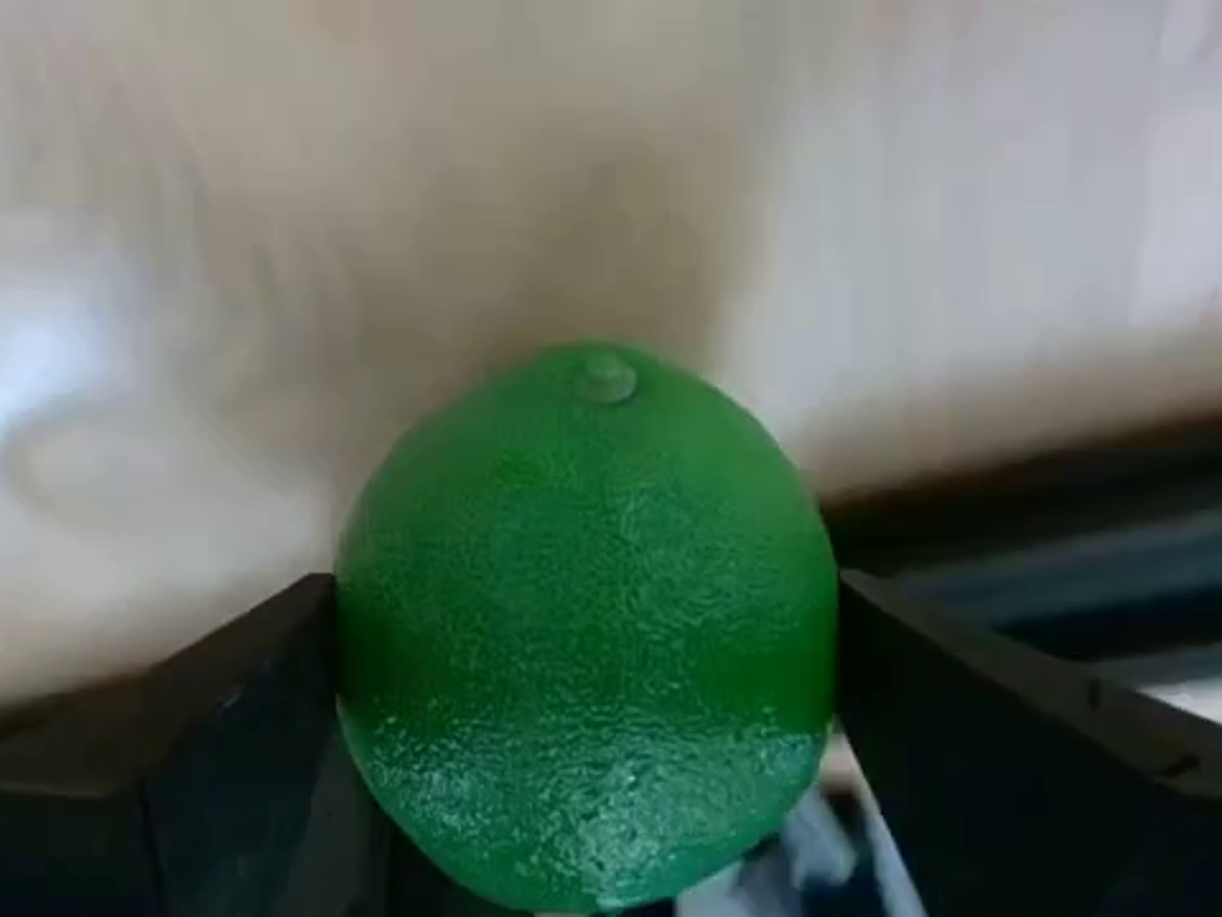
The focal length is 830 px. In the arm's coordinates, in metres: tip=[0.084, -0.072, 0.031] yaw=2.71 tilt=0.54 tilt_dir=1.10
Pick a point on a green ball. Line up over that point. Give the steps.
Green ball: pixel (586, 582)
Where the gripper would land: (576, 603)
Gap right in the picture ~ -0.002 m
Gap up in the picture ~ 0.023 m
Picture right, in the arm's axes = (cos(yaw), sin(yaw)) = (cos(2.71), sin(2.71)) = (-0.908, 0.418)
Picture up, in the arm's axes = (-sin(yaw), cos(yaw)) = (-0.418, -0.908)
Move = gap right * picture right + gap up * picture up = -0.002 * (-0.908, 0.418) + 0.023 * (-0.418, -0.908) = (-0.008, -0.022) m
Target = tip + move = (0.084, -0.072) + (-0.008, -0.022) = (0.076, -0.094) m
Distance to move = sqrt((-0.008)**2 + (-0.022)**2) = 0.023 m
Already lined up (within 0.02 m)? 0.023 >= 0.02, so no
